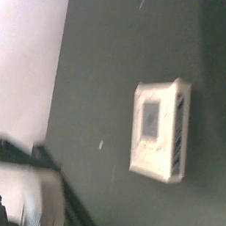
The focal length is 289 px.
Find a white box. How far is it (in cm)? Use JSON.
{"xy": [159, 128], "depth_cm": 28.0}
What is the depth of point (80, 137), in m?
0.49
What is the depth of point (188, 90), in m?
0.27
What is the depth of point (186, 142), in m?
0.27
